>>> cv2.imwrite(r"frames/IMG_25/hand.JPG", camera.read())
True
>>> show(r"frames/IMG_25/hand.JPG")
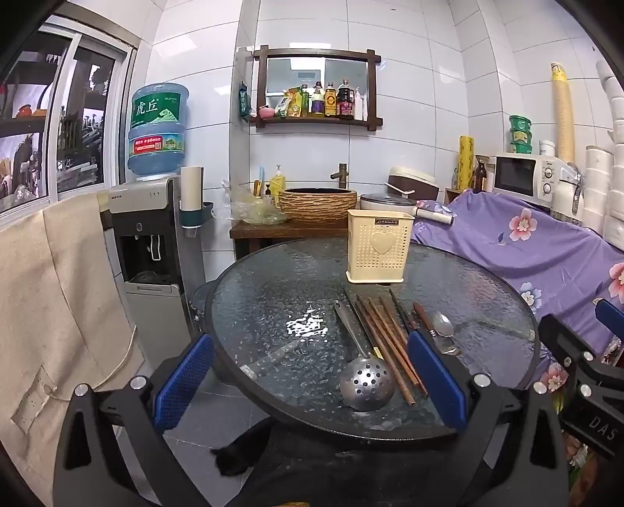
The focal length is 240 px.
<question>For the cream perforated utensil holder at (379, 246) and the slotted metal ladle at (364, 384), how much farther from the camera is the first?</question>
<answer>Depth difference is 275 millimetres.</answer>
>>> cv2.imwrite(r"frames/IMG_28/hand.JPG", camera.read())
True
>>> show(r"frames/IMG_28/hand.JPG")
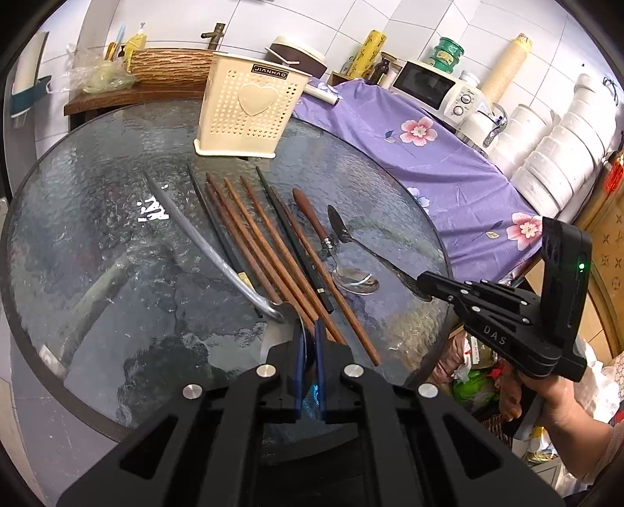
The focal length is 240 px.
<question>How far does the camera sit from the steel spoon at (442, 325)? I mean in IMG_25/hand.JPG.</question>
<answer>Close to 359 millimetres.</answer>
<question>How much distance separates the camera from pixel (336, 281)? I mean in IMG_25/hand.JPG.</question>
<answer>It's roughly 558 millimetres from the lens.</answer>
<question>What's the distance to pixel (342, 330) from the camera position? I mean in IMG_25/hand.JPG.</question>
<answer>Roughly 385 millimetres.</answer>
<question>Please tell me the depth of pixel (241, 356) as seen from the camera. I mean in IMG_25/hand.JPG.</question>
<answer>Around 319 millimetres.</answer>
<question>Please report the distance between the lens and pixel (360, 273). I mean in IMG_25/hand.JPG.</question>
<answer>Close to 537 millimetres.</answer>
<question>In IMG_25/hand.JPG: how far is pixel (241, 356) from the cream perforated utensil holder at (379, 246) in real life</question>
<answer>About 357 millimetres apart.</answer>
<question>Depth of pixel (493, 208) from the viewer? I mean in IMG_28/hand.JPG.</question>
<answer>Depth: 637 millimetres.</answer>
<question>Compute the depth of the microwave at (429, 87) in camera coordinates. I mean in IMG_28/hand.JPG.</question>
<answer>I'd say 809 millimetres.</answer>
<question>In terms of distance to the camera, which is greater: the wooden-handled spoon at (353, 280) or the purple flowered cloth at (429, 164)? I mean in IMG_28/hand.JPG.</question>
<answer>the purple flowered cloth</answer>
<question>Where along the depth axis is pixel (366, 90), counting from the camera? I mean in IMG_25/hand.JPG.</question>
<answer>1184 millimetres.</answer>
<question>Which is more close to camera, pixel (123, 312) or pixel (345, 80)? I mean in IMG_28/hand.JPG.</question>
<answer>Pixel (123, 312), I think.</answer>
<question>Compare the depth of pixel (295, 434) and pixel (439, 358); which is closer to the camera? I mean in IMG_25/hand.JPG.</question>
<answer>Pretty sure it's pixel (439, 358).</answer>
